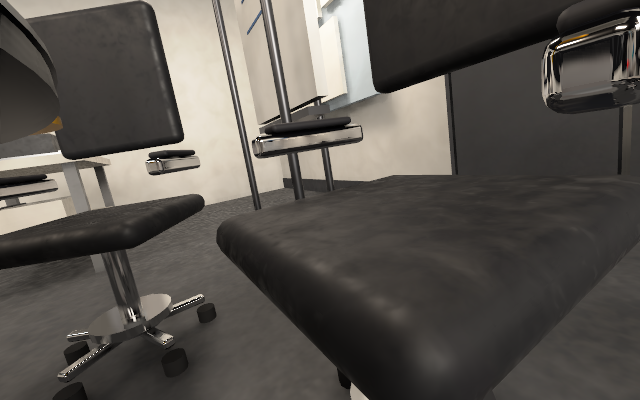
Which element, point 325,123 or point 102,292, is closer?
point 325,123

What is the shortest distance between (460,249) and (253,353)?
90.2 centimetres

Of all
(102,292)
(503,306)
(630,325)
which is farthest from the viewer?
(102,292)

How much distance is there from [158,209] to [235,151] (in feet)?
13.424

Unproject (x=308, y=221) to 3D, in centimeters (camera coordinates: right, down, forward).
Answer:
(-1.7, 3.2, 42.7)

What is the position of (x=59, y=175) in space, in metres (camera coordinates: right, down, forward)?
(-3.389, -0.319, 3.730)

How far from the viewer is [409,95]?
238.5 centimetres

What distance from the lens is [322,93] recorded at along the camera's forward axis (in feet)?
4.289

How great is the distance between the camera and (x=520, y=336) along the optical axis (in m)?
0.186

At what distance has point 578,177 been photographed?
428 mm

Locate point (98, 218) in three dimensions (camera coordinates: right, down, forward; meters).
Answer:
(-0.675, 0.056, 0.874)

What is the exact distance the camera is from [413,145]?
97.14 inches

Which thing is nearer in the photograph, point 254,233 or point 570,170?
point 254,233

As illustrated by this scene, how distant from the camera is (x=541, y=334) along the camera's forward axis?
0.206 meters

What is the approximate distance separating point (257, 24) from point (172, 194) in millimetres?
3430

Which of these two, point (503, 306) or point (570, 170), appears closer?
point (503, 306)

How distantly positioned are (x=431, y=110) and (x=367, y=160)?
0.934 meters

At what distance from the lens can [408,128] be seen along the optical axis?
2.473 m

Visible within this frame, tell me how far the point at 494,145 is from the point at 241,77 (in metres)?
4.164

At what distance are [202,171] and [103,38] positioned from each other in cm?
368.7

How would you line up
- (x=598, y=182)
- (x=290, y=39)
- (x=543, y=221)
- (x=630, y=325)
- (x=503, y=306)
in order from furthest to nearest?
1. (x=290, y=39)
2. (x=630, y=325)
3. (x=598, y=182)
4. (x=543, y=221)
5. (x=503, y=306)

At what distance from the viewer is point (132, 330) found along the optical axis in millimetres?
934

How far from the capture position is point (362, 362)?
17.8cm
